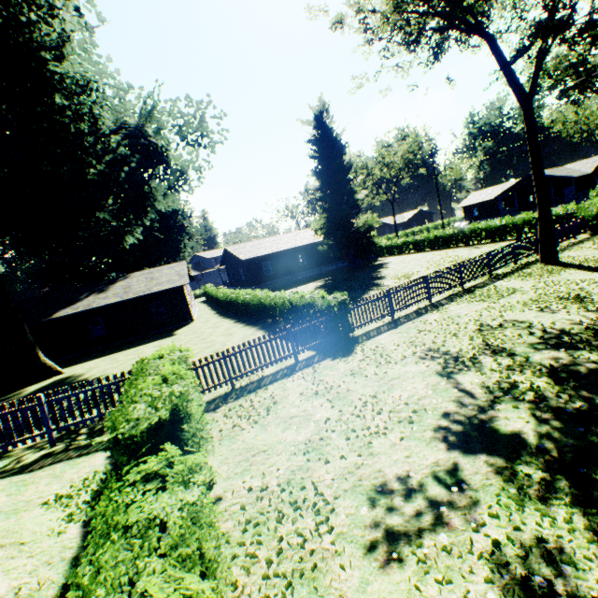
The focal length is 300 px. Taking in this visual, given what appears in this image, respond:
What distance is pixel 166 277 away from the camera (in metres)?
28.1

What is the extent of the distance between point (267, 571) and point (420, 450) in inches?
122

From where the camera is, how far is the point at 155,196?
76.3 feet

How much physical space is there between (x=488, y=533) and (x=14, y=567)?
6550mm

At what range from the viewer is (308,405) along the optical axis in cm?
795

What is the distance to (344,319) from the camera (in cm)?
1223

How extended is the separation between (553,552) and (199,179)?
24812mm

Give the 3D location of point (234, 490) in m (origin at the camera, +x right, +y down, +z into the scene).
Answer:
(-1.20, 3.54, 5.55)

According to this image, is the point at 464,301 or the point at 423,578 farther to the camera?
the point at 464,301

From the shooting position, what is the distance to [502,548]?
11.7 ft

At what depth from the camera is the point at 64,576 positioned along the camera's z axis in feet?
13.9

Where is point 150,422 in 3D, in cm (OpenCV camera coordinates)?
(-236, 197, 476)

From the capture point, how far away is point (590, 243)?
18.6 meters

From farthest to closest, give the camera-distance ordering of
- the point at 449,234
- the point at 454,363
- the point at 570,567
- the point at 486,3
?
the point at 449,234, the point at 486,3, the point at 454,363, the point at 570,567

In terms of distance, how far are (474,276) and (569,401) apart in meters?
11.6

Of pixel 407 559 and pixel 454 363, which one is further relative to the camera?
pixel 454 363

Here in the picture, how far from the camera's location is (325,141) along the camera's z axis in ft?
116

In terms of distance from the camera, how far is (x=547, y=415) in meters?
5.48

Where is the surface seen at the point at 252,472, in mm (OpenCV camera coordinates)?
(-919, 3444, 5941)

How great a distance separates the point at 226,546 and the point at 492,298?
12.9 meters

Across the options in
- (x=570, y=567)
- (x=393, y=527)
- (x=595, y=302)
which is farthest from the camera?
(x=595, y=302)

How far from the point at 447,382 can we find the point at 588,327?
4558 millimetres

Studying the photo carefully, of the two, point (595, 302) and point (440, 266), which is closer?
point (595, 302)
